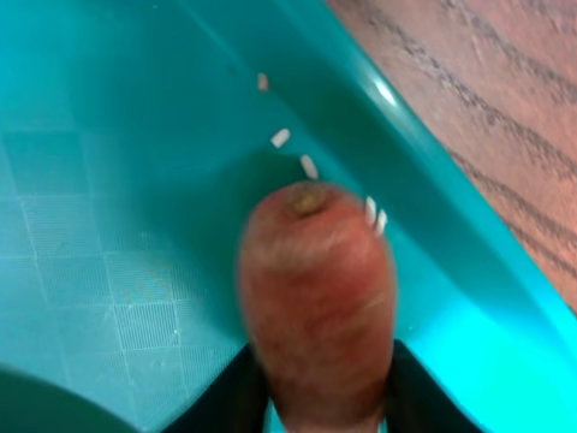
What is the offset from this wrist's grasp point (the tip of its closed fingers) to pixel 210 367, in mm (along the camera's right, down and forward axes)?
(-28, 4, 5)

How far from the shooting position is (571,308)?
4.29 inches

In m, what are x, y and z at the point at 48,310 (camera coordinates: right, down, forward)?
(-0.052, 0.021, 0.090)

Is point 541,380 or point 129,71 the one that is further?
point 541,380

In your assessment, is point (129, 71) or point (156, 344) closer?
point (129, 71)

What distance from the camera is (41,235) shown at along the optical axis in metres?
0.083

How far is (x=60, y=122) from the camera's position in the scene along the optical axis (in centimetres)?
7.5

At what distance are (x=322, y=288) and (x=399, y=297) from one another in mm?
40

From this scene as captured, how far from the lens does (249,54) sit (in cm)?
7.1

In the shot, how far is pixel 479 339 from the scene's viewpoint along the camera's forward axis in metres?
0.107

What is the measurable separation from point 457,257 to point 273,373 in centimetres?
4.9

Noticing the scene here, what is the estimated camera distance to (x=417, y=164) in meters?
0.071

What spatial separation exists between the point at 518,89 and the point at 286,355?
0.076m

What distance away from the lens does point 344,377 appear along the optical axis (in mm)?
70

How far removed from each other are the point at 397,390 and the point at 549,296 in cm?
4.4

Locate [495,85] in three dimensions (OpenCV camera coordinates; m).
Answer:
(0.046, -0.029, 0.082)

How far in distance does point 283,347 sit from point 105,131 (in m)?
0.052

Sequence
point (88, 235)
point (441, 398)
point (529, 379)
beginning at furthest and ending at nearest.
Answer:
1. point (529, 379)
2. point (88, 235)
3. point (441, 398)

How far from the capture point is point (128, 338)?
0.310ft

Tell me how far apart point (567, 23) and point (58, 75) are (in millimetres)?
102

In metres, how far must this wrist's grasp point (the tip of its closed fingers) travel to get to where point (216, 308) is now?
0.028

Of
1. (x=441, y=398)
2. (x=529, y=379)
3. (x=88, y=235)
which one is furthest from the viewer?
(x=529, y=379)

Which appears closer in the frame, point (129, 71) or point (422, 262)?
point (129, 71)

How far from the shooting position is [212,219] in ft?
0.278

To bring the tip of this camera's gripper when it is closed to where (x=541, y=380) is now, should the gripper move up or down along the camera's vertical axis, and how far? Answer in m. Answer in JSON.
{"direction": "down", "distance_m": 0.018}

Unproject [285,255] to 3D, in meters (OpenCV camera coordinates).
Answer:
(0.000, 0.007, 0.067)

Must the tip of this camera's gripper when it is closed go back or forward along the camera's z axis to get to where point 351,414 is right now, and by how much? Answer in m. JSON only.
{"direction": "back", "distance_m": 0.022}
